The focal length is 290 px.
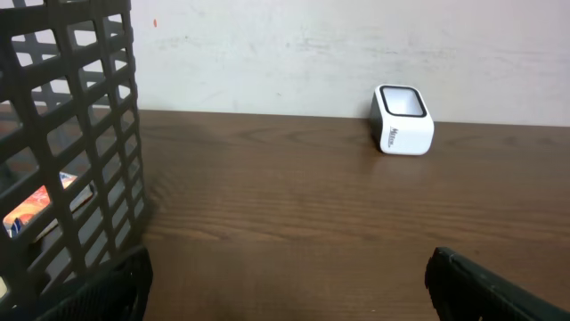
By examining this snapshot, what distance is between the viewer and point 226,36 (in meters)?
0.520

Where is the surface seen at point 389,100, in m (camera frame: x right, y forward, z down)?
(0.177, 0.501, -0.105)

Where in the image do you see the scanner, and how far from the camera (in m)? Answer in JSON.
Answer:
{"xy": [403, 120], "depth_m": 0.469}

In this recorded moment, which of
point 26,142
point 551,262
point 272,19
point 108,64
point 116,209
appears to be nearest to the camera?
point 26,142

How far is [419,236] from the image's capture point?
33.6 cm

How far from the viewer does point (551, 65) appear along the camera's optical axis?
23.08 inches

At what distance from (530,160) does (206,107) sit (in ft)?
2.026

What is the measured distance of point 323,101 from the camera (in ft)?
1.956

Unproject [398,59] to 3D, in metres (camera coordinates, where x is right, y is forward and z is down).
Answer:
(0.216, 0.560, -0.198)

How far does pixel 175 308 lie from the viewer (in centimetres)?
24.6

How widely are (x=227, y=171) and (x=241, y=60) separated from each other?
0.785 ft

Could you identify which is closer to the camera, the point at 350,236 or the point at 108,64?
the point at 108,64

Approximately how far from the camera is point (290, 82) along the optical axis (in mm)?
570

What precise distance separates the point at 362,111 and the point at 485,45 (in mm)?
262

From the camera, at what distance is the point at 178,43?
1.717 feet

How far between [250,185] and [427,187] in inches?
10.10

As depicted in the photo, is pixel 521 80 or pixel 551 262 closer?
pixel 551 262

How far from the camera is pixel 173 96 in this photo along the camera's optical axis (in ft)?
1.880

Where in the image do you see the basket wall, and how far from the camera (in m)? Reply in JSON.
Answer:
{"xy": [81, 134], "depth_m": 0.184}
